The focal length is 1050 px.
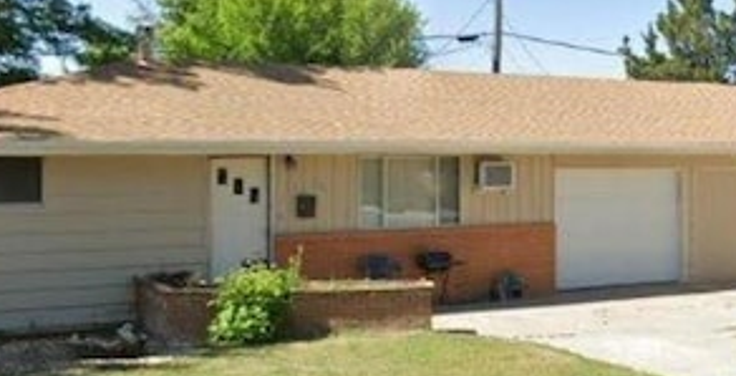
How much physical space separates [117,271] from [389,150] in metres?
4.29

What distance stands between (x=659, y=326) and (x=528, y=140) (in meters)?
4.06

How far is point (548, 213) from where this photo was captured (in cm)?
1767

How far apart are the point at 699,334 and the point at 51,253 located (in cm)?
839

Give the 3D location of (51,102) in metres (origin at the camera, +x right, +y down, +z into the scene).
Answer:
(-4.51, -1.22, 14.86)

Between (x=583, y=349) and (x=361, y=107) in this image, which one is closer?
(x=583, y=349)

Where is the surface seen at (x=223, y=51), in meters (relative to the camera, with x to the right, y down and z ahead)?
(-4.86, -4.55, 35.10)

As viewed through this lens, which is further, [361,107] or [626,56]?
[626,56]

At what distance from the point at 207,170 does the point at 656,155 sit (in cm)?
821

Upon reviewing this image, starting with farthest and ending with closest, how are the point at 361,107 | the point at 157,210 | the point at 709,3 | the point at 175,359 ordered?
the point at 709,3
the point at 361,107
the point at 157,210
the point at 175,359

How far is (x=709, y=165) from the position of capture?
19.3 meters

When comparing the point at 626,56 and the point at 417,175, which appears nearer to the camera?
the point at 417,175

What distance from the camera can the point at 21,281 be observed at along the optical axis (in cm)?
1353

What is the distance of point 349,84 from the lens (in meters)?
18.9

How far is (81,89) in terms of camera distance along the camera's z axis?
1581cm

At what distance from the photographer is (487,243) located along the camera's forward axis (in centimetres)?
1697

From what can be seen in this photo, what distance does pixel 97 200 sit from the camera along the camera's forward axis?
14.0m

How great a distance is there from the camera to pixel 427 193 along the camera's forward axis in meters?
16.6

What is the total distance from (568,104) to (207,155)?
8.02 meters

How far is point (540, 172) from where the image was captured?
17.6 meters

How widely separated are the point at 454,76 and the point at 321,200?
5.63 meters

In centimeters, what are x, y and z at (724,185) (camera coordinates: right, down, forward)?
(653, -4, 1957)

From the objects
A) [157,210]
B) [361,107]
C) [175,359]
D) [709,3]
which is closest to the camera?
[175,359]
